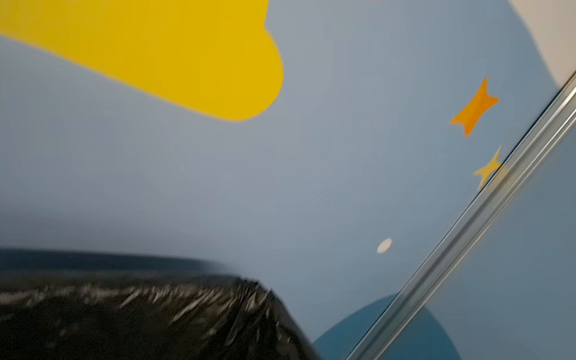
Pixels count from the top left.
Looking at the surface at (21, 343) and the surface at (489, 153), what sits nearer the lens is the surface at (21, 343).
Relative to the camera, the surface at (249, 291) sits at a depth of 0.323 m.
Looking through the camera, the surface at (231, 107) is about 0.294 m away.
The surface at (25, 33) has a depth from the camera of 0.205 m.
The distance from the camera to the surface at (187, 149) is 0.292 m.
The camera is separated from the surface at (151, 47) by 0.242 m.
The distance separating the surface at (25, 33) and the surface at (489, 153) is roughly 0.526 m.
